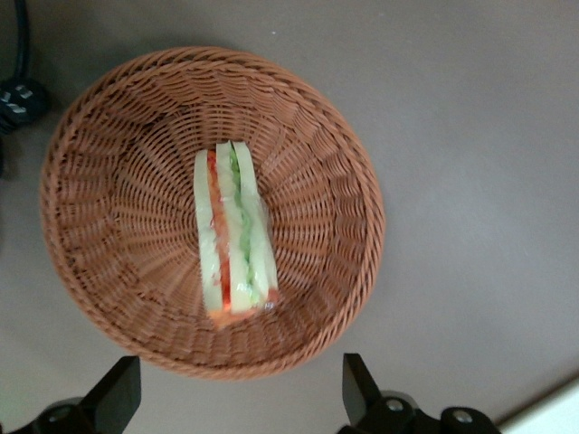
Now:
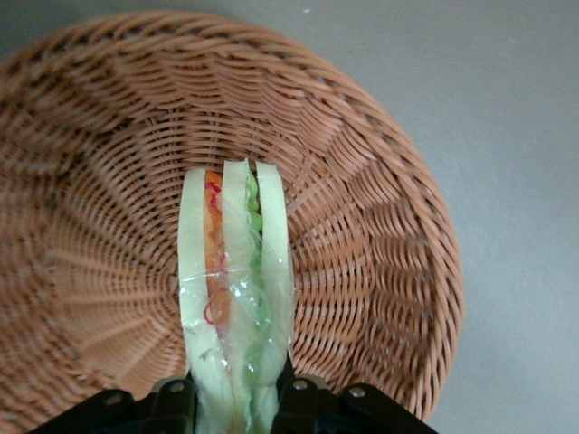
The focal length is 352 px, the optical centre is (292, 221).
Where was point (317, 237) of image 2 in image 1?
[292, 182]
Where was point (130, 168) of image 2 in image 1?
[166, 146]
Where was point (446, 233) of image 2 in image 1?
[368, 168]
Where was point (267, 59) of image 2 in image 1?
[249, 70]
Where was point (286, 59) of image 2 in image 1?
[260, 69]
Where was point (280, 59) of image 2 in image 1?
[256, 70]
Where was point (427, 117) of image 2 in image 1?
[359, 97]
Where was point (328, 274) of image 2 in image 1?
[302, 207]
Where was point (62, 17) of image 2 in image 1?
[114, 50]
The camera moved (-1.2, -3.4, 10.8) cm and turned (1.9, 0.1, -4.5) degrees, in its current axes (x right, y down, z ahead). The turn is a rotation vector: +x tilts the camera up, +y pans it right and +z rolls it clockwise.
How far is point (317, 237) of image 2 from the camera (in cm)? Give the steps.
Same point in image 1: (292, 182)
Lens distortion: small
With the camera's turn undone = (292, 182) rotated by (-1.9, -0.1, 4.5) degrees = (294, 194)
Shift in y = 194 - 237 = -43 px
Pixels from centre = 194 - 221 = -27 px
Depth = (focal length * move down - pixels from centre * move ahead) / shift = (352 * (-3.4) - (-27) * 10.8) / (-43) = (-1196.8 - (-291.6)) / (-43) = -905.2 / (-43) = 21.1 cm
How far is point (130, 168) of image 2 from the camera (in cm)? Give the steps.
Same point in image 1: (166, 146)
Lens distortion: small
With the camera's turn undone = (166, 146) rotated by (-1.9, -0.1, 4.5) degrees = (172, 148)
Shift in x = 172 - 130 = 42 px
Pixels from centre = 172 - 292 = -120 px
Depth = (focal length * move right - pixels from centre * move ahead) / shift = (352 * (-1.2) - (-120) * 10.8) / 42 = (-422.4 - (-1296)) / 42 = 873.6 / 42 = 20.8 cm
